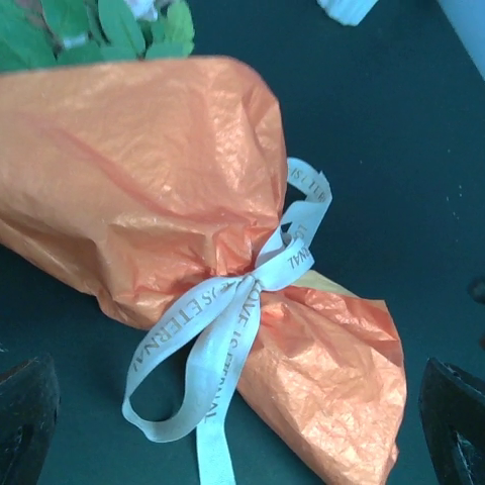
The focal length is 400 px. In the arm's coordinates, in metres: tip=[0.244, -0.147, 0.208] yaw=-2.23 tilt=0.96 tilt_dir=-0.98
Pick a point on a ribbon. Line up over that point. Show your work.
Ribbon: at (219, 312)
Going straight down, the gripper lands at: (117, 413)
Gap right in the picture ~ 0.046 m
Gap up in the picture ~ 0.058 m
Picture right, in the arm's axes = (cos(yaw), sin(yaw)) = (cos(-2.23), sin(-2.23)) = (-0.612, -0.790)
Picture up, in the arm's axes = (-sin(yaw), cos(yaw)) = (0.790, -0.612)
Move = gap right * picture right + gap up * picture up = 0.046 * (-0.612, -0.790) + 0.058 * (0.790, -0.612) = (0.018, -0.072) m
Goal = tip + move = (0.244, -0.147) + (0.018, -0.072) = (0.262, -0.219) m
Distance to move = sqrt(0.018**2 + (-0.072)**2) = 0.074 m
Lined up before the move (within 0.02 m)? 0.074 >= 0.02, so no
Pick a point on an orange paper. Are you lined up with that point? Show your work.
Orange paper: at (131, 179)
Going straight down, the gripper lands at: (117, 413)
Gap right in the picture ~ -0.022 m, after correcting for the viewing angle (in raw pixels, the point is right of the landing spot)
Gap up in the picture ~ 0.122 m
Picture right, in the arm's axes = (cos(yaw), sin(yaw)) = (cos(-2.23), sin(-2.23)) = (-0.612, -0.790)
Picture up, in the arm's axes = (-sin(yaw), cos(yaw)) = (0.790, -0.612)
Move = gap right * picture right + gap up * picture up = -0.022 * (-0.612, -0.790) + 0.122 * (0.790, -0.612) = (0.110, -0.057) m
Goal = tip + move = (0.244, -0.147) + (0.110, -0.057) = (0.354, -0.204) m
Distance to move = sqrt(0.110**2 + (-0.057)**2) = 0.124 m
Lined up (within 0.02 m)? 0.124 >= 0.02, so no
